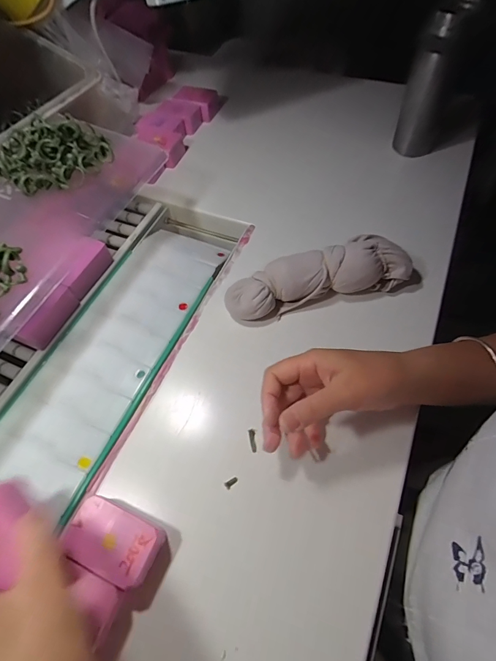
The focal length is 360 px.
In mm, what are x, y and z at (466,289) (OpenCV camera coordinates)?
(714, -133, 1178)

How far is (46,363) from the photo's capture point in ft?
1.285

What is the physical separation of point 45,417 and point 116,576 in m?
0.169

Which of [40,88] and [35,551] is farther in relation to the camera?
[40,88]

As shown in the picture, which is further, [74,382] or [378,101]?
[378,101]

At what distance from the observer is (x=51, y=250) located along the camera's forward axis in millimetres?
414

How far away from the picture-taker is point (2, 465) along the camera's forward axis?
13.38 inches

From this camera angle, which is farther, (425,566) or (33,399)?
(33,399)

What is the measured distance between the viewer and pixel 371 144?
2.335 feet

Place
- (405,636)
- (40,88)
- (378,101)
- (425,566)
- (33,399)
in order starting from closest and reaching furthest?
(425,566)
(405,636)
(33,399)
(40,88)
(378,101)

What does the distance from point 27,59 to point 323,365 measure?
23.67 inches

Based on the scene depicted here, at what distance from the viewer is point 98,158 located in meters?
0.413

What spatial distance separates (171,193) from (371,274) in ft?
1.039

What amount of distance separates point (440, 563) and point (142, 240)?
0.458 meters

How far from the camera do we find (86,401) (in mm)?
370

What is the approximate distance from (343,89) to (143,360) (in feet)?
2.034

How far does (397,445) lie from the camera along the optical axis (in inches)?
13.51

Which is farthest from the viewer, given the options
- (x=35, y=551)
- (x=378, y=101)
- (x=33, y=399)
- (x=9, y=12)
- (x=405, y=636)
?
(x=378, y=101)

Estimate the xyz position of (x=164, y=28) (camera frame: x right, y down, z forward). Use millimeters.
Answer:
(-177, -639, 764)

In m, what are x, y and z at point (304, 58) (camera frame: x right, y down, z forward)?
(0.124, -0.594, 0.788)

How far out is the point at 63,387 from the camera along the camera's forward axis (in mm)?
377

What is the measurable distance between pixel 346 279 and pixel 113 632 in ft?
1.243

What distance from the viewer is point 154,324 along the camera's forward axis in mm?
414
